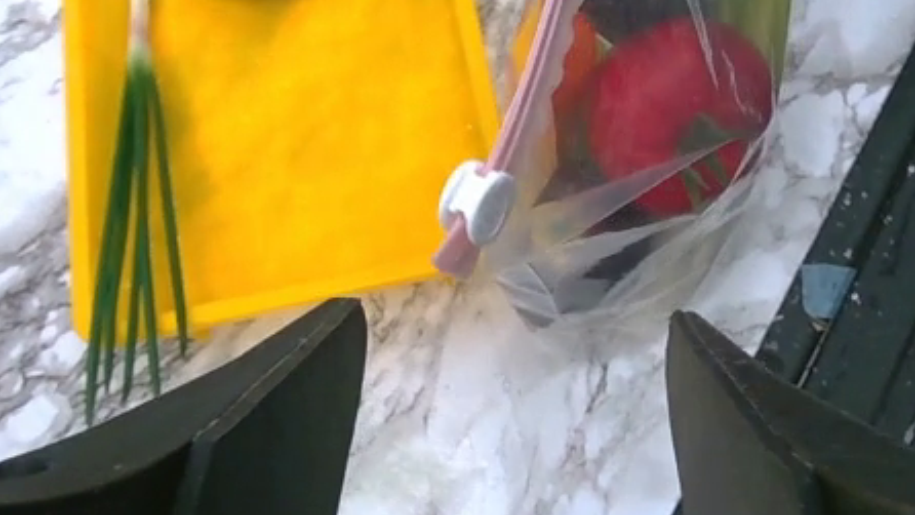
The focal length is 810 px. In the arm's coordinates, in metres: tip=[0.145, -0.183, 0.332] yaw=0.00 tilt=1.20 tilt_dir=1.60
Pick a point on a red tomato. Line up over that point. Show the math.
Red tomato: at (657, 66)
Where the gripper would land: (571, 446)
Gap right in the image ~ 0.042 m
Gap up in the image ~ 0.129 m
Image right, in the arm's axes = (cos(yaw), sin(yaw)) = (cos(0.00), sin(0.00)) = (1.000, 0.000)
Image up, in the arm's axes = (-sin(yaw), cos(yaw)) = (0.000, 1.000)
Move = gap right * image right + gap up * image up = 0.042 * (1.000, 0.000) + 0.129 * (0.000, 1.000) = (0.042, 0.129) m
Target = tip + move = (0.145, -0.183) + (0.042, 0.129) = (0.187, -0.054) m
Distance to move = sqrt(0.042**2 + 0.129**2) = 0.136 m
Lined up already (within 0.02 m)? 0.136 >= 0.02, so no
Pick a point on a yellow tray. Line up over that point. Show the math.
Yellow tray: at (325, 101)
Where the gripper would land: (571, 446)
Gap right in the image ~ -0.157 m
Gap up in the image ~ 0.216 m
Image right, in the arm's axes = (cos(yaw), sin(yaw)) = (cos(0.00), sin(0.00)) = (1.000, 0.000)
Image up, in the arm's axes = (-sin(yaw), cos(yaw)) = (0.000, 1.000)
Move = gap right * image right + gap up * image up = -0.157 * (1.000, 0.000) + 0.216 * (0.000, 1.000) = (-0.157, 0.216) m
Target = tip + move = (0.145, -0.183) + (-0.157, 0.216) = (-0.012, 0.033) m
Distance to move = sqrt((-0.157)**2 + 0.216**2) = 0.267 m
Lined up already (within 0.02 m)? 0.267 >= 0.02, so no
